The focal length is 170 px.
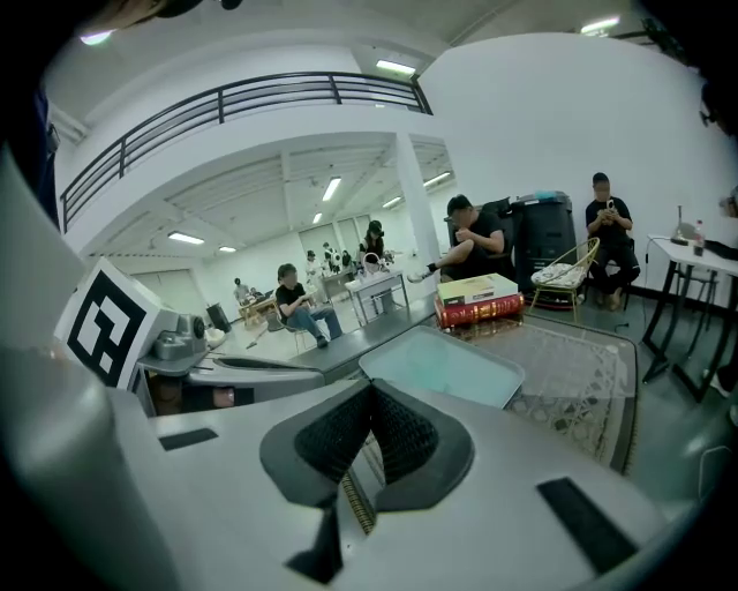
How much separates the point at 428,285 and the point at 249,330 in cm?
470.5

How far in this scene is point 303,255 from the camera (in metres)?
5.218

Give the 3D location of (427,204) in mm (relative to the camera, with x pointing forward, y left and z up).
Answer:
(2223, -802, 1274)

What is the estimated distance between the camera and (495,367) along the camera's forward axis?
31.4 cm

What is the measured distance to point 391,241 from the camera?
549.2 cm

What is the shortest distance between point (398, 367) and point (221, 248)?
5.837 meters

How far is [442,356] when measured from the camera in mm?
297

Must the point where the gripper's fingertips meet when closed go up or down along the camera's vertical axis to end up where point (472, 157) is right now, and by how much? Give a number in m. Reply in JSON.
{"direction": "up", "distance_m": 2.088}

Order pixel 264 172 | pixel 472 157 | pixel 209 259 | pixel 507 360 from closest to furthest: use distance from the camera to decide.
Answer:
pixel 507 360, pixel 472 157, pixel 264 172, pixel 209 259

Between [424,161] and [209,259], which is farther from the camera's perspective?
[209,259]

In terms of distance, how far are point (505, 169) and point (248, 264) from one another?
634.0 centimetres

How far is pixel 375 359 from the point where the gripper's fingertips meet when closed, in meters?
0.383

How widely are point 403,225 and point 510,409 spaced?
5990mm

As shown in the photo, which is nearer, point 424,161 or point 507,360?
point 507,360

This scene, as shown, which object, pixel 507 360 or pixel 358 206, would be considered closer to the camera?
pixel 507 360

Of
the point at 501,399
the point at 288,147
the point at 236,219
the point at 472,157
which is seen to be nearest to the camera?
the point at 501,399

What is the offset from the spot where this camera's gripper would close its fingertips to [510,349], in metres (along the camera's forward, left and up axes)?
(0.248, -0.354, -0.079)

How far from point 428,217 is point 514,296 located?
2.148 meters

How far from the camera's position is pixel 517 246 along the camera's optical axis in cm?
139.1

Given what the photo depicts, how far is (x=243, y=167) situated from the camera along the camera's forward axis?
1.833m

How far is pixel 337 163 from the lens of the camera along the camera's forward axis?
8.964 feet

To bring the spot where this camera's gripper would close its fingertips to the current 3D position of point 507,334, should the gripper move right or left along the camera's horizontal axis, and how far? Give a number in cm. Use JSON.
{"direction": "right", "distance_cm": 38.9}

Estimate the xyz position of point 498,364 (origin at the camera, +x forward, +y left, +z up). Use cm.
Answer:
(31.7, -28.2, -15.0)

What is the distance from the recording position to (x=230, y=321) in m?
4.725

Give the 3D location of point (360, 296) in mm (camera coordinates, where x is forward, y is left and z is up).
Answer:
(2141, 119, -5)

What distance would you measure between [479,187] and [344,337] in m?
2.847

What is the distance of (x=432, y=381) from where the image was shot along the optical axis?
307 mm
